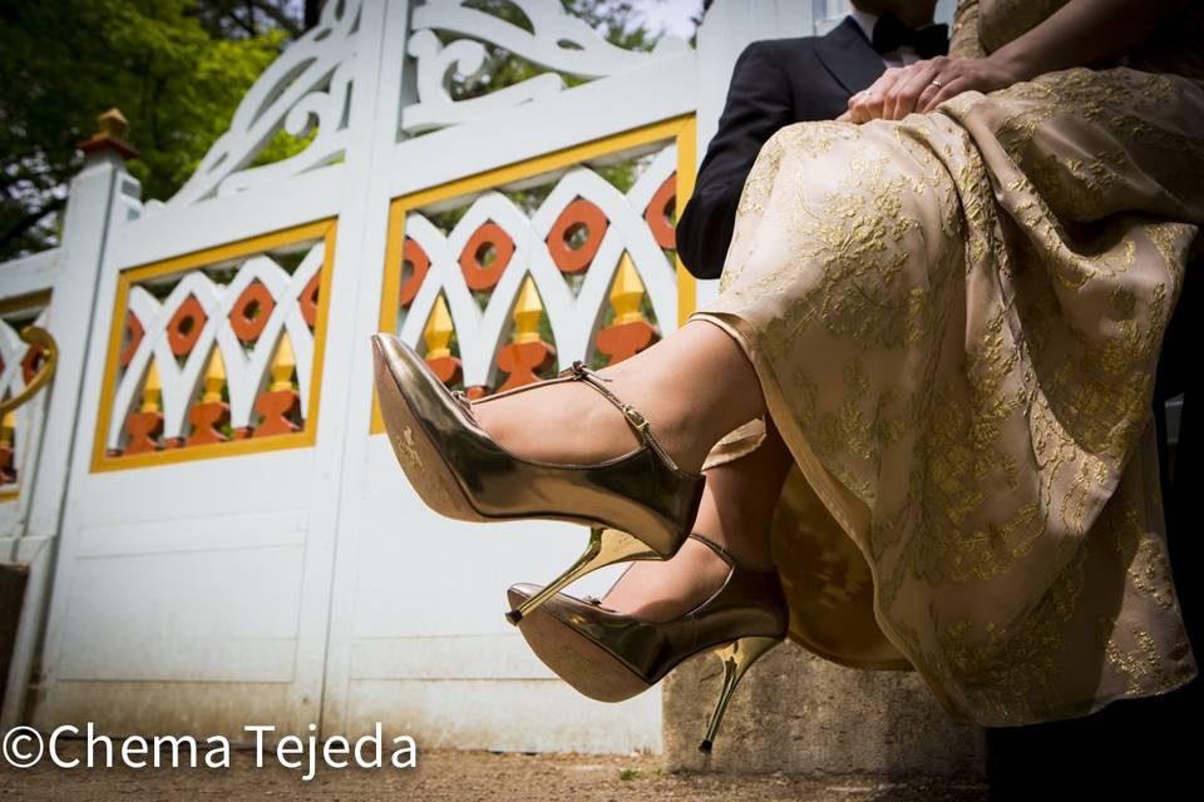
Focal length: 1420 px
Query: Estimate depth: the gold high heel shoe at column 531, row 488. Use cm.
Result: 101.0
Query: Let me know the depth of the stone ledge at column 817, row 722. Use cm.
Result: 155.4
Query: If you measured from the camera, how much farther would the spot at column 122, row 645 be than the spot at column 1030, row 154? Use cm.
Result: 117.8
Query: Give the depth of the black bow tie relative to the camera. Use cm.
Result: 159.3
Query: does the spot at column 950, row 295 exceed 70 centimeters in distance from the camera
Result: yep
